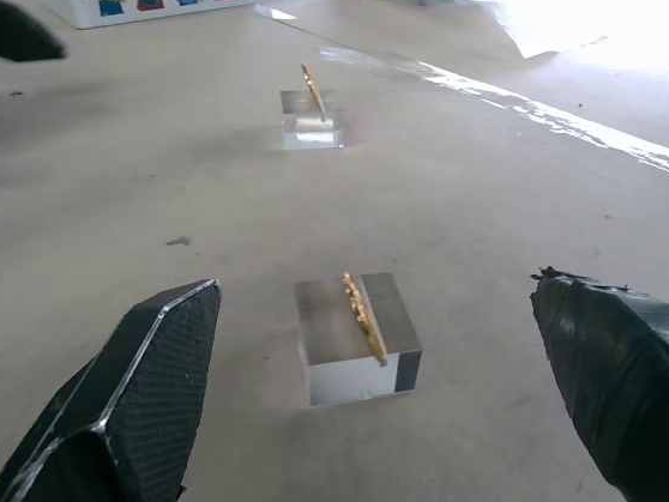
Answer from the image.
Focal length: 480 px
<question>Estimate the camera's range to point <637, 4>. (Unit: cm) No need to be exact. Use a full sentence.</question>
<answer>The distance between the camera and point <637, 4> comes out to 46 centimetres.</answer>
<question>Depth ordering question: point <626, 375> in front of point <631, 10> relative to the camera?</question>
<answer>yep</answer>
<question>In terms of distance to the camera, which is greater: point <478, 180> or point <478, 259>? Use a full sentence.</question>
<answer>Comparing how far point <478, 180> and point <478, 259> are from the camera, the farther is point <478, 180>.</answer>
<question>between point <287, 23> and point <237, 177> which is further from camera
Use a full sentence.</question>
<answer>In terms of distance to the camera, between point <287, 23> and point <237, 177> the larger belongs to point <287, 23>.</answer>
